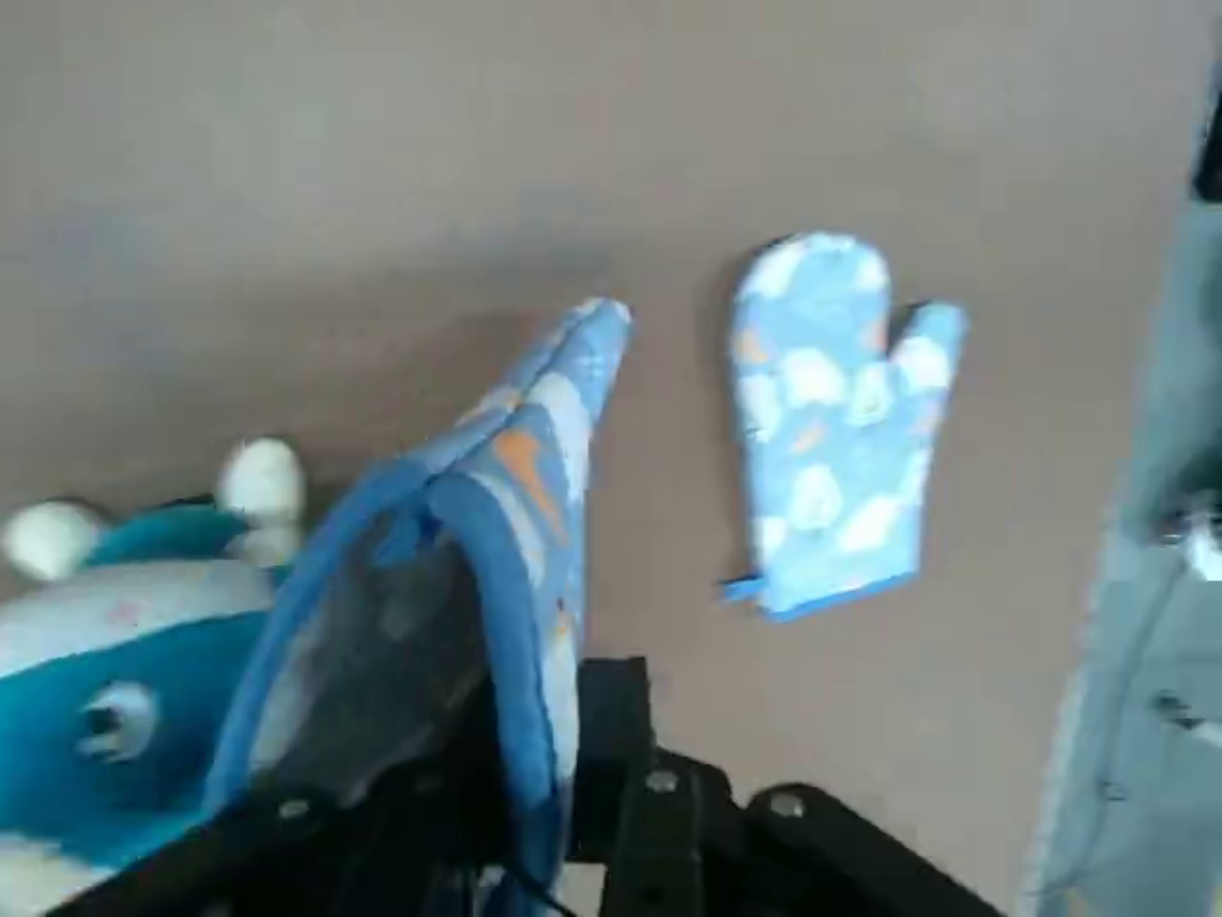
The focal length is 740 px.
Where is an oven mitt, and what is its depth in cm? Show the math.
Pixel: (837, 409)
Opposite edges: (790, 618), (864, 246)
Span in the image = sqrt((864 - 790)**2 + (618 - 246)**2) = 379 px
Real span ~ 25.7 cm
Distance from the camera = focal length * real span / span in the image = 740 * 25.7 / 379 = 50.2 cm
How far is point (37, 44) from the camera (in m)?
0.315
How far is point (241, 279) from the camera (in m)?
0.367
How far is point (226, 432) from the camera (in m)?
0.387
